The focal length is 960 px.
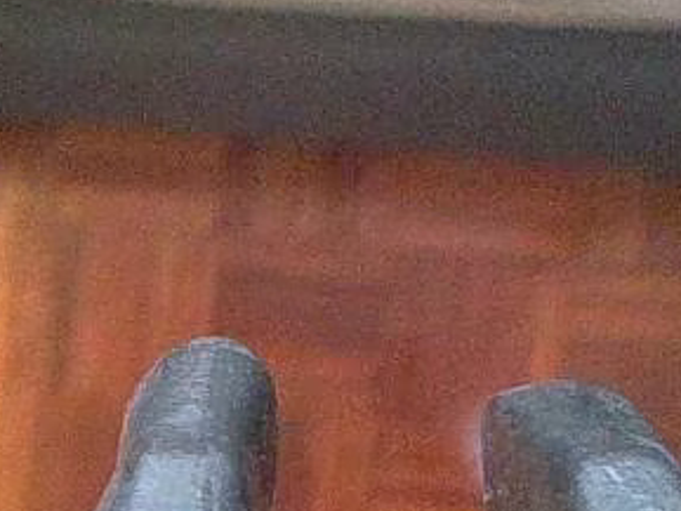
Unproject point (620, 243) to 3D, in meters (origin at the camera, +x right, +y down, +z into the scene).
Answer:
(0.199, -0.007, 0.689)

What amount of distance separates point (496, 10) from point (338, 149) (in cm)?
26.9

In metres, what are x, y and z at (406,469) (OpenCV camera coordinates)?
(0.047, 0.156, 0.682)

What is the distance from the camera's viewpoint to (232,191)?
2.313 feet

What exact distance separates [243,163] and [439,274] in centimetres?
16.4

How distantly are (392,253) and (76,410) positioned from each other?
0.26 metres

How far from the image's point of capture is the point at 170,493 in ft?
0.22

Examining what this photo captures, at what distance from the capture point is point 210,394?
0.08 metres

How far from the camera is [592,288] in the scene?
2.255 feet

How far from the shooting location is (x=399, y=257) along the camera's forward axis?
69.6cm

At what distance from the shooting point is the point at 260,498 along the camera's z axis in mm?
76

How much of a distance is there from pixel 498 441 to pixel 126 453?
0.04 m

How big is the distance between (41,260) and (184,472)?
0.67 m

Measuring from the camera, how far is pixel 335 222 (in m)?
0.70

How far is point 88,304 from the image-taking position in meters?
0.70

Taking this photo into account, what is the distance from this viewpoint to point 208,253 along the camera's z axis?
2.304 ft

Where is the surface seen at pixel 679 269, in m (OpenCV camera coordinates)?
(0.241, 0.011, 0.686)
